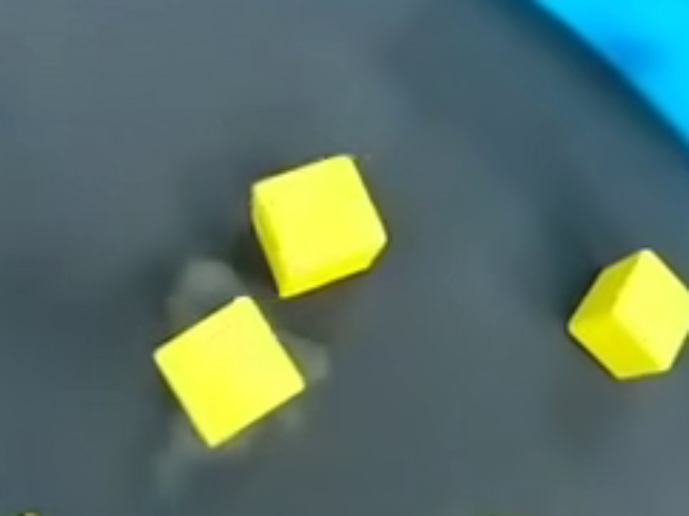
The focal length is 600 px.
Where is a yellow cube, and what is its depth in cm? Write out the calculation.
Location: (229, 369)
Endpoints: (198, 322), (259, 418)
Size in pixels = sqrt((259 - 198)^2 + (418 - 322)^2) = 114 px
Actual size ≈ 3.1 cm
Distance from the camera = focal length * actual size / size in pixels = 600 * 3.1 / 114 = 16.3 cm
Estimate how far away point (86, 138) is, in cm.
20.5
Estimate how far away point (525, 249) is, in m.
0.201
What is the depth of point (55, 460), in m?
0.182
